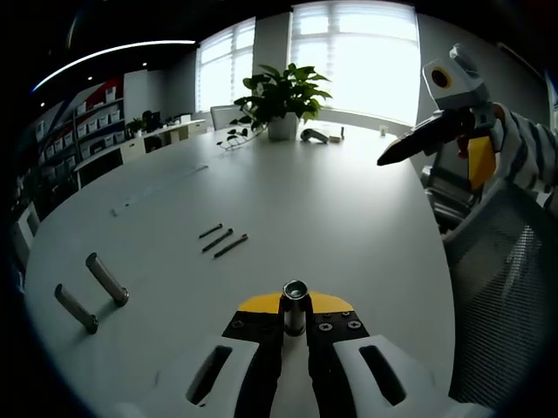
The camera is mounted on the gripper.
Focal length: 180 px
Estimate the camera's range to pixel (196, 313). Give it in cm. 13.9 cm
Pixel (158, 256) is how far from the camera? Give it in cm. 19.1 cm
What's the camera's distance to pixel (227, 289)? Give it in cm. 16.7 cm
what is distance between pixel (227, 289) and pixel (323, 139)
Give it in cm. 73.4 cm
What's the z-distance of pixel (284, 251) from the camera? Give it in cm. 21.9 cm
Estimate the camera's range to pixel (323, 139). Give it in cm. 75.1 cm
Judge whether pixel (270, 178) lies more than 20 cm away from the camera. (yes/no) yes
